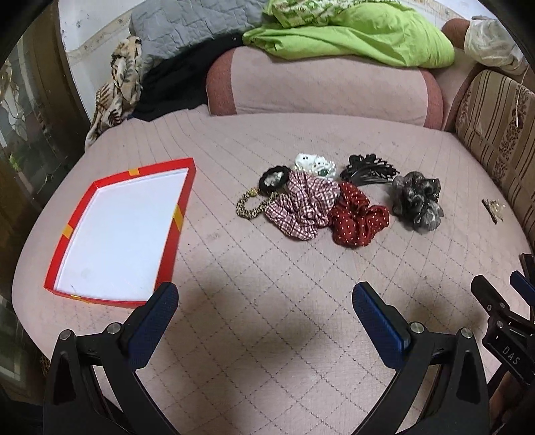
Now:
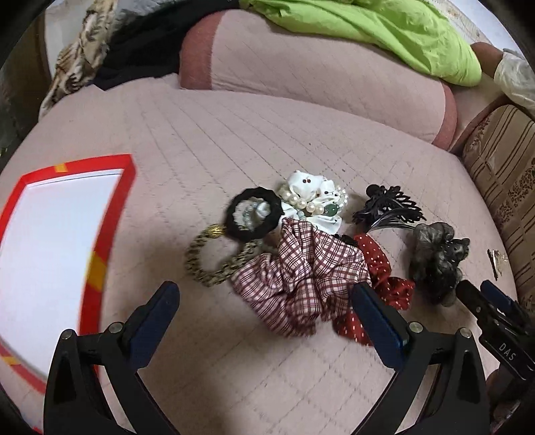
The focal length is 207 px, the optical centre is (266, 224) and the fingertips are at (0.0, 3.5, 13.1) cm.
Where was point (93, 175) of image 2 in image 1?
[163, 175]
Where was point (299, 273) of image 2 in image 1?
[300, 195]
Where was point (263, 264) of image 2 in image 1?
[281, 196]
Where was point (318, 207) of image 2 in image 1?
[314, 171]
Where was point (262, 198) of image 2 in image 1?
[279, 171]
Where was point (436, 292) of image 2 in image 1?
[414, 219]
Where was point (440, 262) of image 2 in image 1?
[409, 194]
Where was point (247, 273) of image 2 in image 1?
[273, 205]
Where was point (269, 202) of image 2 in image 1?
[283, 171]
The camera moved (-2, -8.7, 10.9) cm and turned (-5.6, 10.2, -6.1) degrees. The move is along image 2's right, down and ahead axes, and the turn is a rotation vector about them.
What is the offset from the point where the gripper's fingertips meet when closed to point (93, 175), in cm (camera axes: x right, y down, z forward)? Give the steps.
Same point in image 1: (163, 175)
Lens distortion: too large to triangulate
Estimated depth ≈ 19.0 cm
Right of the camera ≈ -22.3 cm
Down from the camera ≈ -6.2 cm
Offset = (right, down, depth) − fingertips = (-22.3, -6.2, 19.0) − (0.0, 3.5, 13.1) = (-22.3, -9.7, 5.9) cm
Between the fingers? no
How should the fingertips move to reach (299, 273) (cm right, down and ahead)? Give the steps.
Same point in image 1: (300, 195)
Lens distortion: small
With the camera's turn undone = (300, 195) rotated by (5.6, -10.2, 6.1) degrees = (267, 176)
Parallax in y = 176 − 273 = -97 px
Pixels from centre = 176 − 224 = -48 px
Depth = (focal length × move down − pixels from centre × move ahead) ÷ parallax = (207 × (-8.7) − (-48) × 10.9) ÷ (-97) = (-1800.9 − (-523.2)) ÷ (-97) = -1277.7 ÷ (-97) = 13.2 cm
Right of the camera = (x − centre x) × depth ÷ focal length = (299 − 266) × 13.2 ÷ 207 = 2.1 cm
Down from the camera = (y − centre y) × depth ÷ focal length = (273 − 224) × 13.2 ÷ 207 = 3.1 cm
Offset = (right, down, depth) − fingertips = (2.1, 3.1, 13.2) − (0.0, 3.5, 13.1) = (2.1, -0.4, 0.1) cm
Between the fingers? maybe
